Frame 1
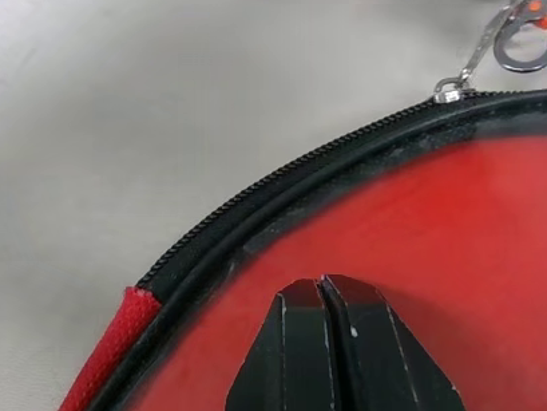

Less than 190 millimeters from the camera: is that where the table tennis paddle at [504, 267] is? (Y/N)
Y

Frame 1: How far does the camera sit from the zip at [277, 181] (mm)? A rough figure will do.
114 millimeters

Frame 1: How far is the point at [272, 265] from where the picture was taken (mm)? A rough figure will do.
105 millimeters

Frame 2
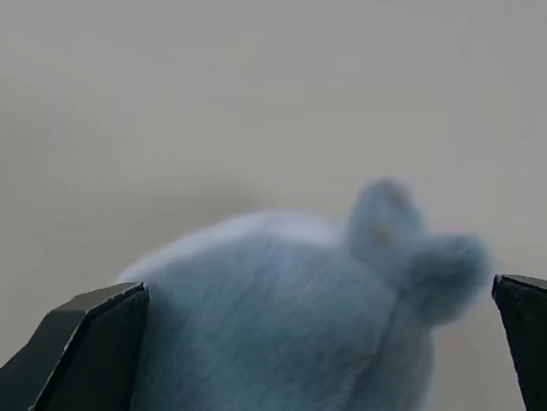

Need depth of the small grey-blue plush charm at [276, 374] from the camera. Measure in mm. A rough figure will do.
89 millimeters

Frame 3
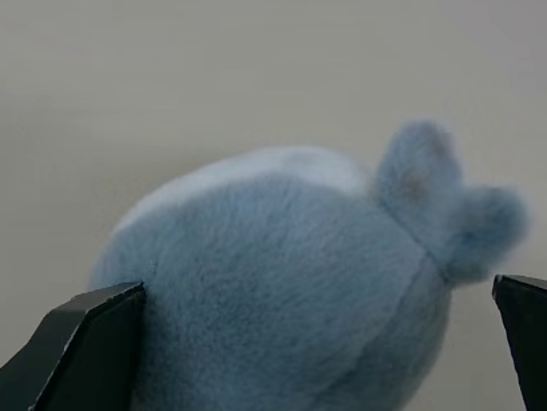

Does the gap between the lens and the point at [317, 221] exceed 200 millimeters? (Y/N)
N

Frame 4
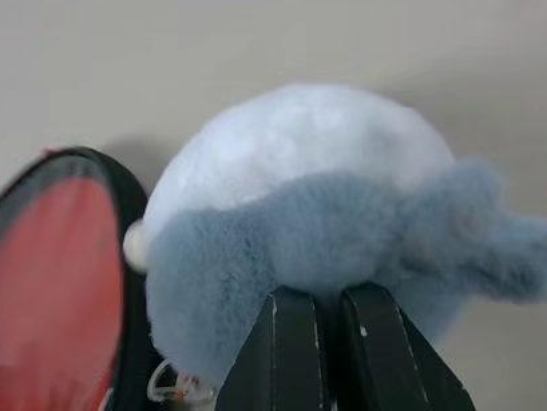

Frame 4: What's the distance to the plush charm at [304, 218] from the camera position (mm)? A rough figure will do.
91 millimeters

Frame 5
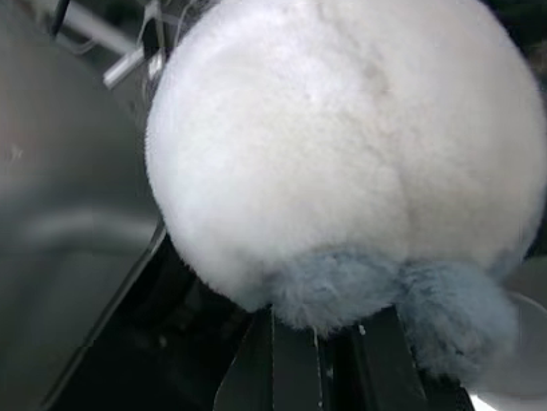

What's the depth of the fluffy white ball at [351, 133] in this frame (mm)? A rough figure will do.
73 millimeters

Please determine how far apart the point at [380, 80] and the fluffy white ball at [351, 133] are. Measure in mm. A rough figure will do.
9 millimeters

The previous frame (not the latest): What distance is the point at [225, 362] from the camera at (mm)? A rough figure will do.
98 millimeters

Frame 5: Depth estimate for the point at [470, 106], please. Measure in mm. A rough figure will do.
77 millimeters

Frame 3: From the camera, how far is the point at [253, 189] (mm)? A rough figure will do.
98 millimeters

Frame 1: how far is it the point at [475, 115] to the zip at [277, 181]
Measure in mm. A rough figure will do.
47 millimeters

